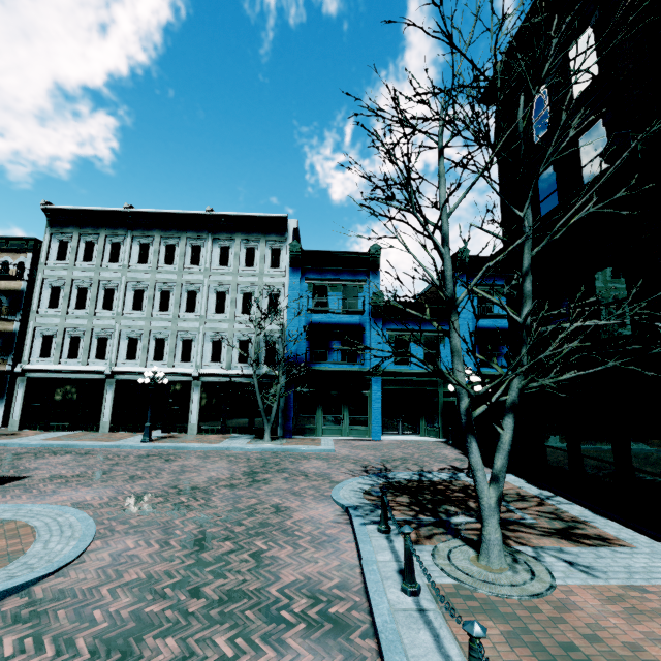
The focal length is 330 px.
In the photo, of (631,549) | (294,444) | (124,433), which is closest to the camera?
(631,549)

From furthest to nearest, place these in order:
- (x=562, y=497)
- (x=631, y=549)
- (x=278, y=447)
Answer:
(x=278, y=447), (x=562, y=497), (x=631, y=549)

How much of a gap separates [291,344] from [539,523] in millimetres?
14297

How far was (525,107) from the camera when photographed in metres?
11.8

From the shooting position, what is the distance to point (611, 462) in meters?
8.02

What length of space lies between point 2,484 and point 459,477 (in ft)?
45.7

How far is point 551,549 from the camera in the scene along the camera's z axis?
6.17m

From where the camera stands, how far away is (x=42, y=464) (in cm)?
1206

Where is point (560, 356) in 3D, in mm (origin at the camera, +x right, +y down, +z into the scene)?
(3618, 415, 5203)

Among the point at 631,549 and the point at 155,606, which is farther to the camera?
the point at 631,549

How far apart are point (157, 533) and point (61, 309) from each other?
19.0 metres

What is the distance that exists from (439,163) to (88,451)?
56.3 feet

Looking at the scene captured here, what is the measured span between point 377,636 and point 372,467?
29.4ft

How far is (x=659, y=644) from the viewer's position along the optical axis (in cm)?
395

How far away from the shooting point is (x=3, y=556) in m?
5.76

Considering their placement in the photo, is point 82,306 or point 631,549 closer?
point 631,549

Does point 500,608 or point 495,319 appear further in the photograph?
point 495,319

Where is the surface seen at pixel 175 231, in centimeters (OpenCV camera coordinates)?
(-985, -625, 2094)

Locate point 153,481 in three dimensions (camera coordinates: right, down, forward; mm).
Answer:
(-5498, 4696, 10258)

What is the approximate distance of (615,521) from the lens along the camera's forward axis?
8195 mm

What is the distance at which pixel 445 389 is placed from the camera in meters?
19.4

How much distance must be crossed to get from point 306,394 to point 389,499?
421 inches

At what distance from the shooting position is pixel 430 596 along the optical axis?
185 inches
